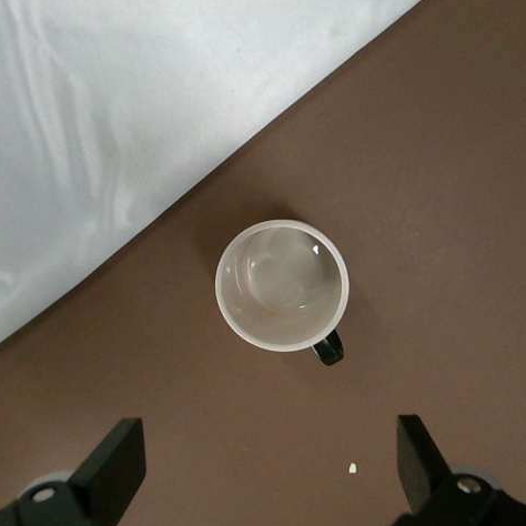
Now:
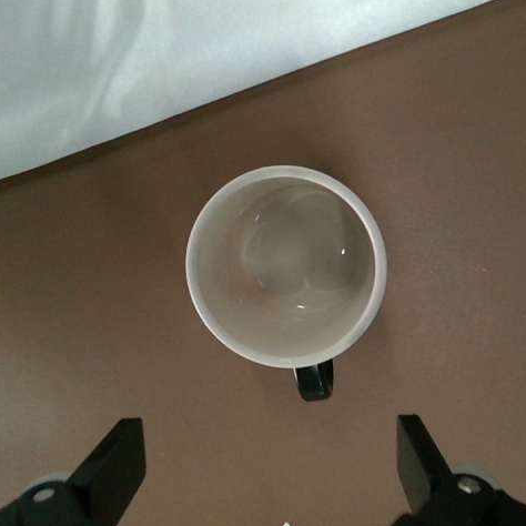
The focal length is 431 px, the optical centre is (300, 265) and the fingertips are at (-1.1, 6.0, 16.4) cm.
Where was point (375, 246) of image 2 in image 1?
[332, 252]
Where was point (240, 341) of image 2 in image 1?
[269, 341]
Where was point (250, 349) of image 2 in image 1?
[277, 344]
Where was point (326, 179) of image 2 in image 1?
[285, 222]
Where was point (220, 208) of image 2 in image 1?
[227, 262]
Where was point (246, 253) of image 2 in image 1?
[252, 286]
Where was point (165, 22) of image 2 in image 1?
[137, 148]
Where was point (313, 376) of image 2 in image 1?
[326, 346]
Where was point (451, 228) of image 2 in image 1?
[384, 213]
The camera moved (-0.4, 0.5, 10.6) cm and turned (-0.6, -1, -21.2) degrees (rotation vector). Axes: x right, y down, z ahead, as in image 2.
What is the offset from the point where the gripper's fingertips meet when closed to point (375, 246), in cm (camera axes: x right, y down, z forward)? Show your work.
In image 1: (332, 252)
Lens distortion: small
Without the rotation = (332, 252) rotated by (0.6, 1, 21.2) degrees = (343, 261)
Parallax in x = 343 - 375 = -32 px
Pixels from centre = 343 - 300 = 43 px
Depth = (focal length * move right - pixels from centre * move ahead) / parallax = (431 * (-0.4) - 43 * 10.6) / (-32) = (-172.4 - 455.8) / (-32) = -628.2 / (-32) = 19.6 cm
Right of the camera = (x - centre x) * depth / focal length = (375 - 300) * 19.6 / 431 = 3.4 cm
Down from the camera = (y - centre y) * depth / focal length = (246 - 265) * 19.6 / 431 = -0.9 cm
Offset = (right, down, depth) - fingertips = (3.4, -0.9, 19.6) - (-1.1, 6.0, 16.4) = (4.5, -6.9, 3.2) cm
Between the fingers? no
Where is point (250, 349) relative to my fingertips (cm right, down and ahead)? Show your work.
In image 1: (277, 344)
Lens distortion: small
Without the rotation = (277, 344) rotated by (0.6, 1, 21.2) degrees = (258, 327)
Parallax in y = 327 - 349 = -22 px
Pixels from centre = 327 - 265 = 62 px
Depth = (focal length * move down - pixels from centre * move ahead) / parallax = (431 * 0.5 - 62 * 10.6) / (-22) = (215.5 - 657.2) / (-22) = -441.7 / (-22) = 20.1 cm
Right of the camera = (x - centre x) * depth / focal length = (250 - 300) * 20.1 / 431 = -2.3 cm
Down from the camera = (y - centre y) * depth / focal length = (349 - 265) * 20.1 / 431 = 3.9 cm
Offset = (right, down, depth) - fingertips = (-2.3, 3.9, 20.1) - (-1.1, 6.0, 16.4) = (-1.2, -2.1, 3.7) cm
Between the fingers? no
